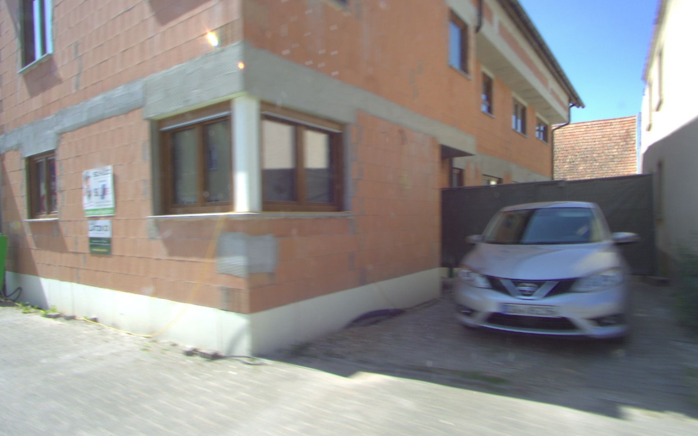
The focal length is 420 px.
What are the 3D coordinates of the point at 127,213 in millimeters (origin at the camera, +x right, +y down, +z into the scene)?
(-3084, -58, 5861)

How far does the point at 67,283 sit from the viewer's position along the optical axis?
7179 mm

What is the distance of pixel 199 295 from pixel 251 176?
4.94ft

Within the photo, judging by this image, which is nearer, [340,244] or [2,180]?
[340,244]

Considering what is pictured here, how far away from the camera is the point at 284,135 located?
10856 millimetres

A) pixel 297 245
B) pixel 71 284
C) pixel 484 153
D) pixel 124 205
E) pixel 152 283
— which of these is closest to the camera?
pixel 297 245

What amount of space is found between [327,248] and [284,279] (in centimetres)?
84

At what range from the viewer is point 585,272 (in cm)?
399

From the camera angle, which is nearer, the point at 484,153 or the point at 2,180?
the point at 2,180

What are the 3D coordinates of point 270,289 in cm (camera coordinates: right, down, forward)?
(-87, 77, 464)

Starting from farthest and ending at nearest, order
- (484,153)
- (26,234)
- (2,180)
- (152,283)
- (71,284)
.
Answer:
(484,153)
(2,180)
(26,234)
(71,284)
(152,283)

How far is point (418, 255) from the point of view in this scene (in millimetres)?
7490

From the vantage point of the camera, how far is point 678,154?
6.99 m

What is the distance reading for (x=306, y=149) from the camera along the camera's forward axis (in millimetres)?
5432

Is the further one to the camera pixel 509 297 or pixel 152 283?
pixel 152 283

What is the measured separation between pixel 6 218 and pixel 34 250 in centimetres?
168

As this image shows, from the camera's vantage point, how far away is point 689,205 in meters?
5.95

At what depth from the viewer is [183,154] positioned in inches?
221

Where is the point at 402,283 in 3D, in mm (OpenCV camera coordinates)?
(912, 1079, 7017)

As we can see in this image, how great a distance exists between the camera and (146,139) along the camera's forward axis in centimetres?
556

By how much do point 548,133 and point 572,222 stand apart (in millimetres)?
16307

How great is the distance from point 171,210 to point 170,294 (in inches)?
41.6

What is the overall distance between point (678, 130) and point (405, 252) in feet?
16.5
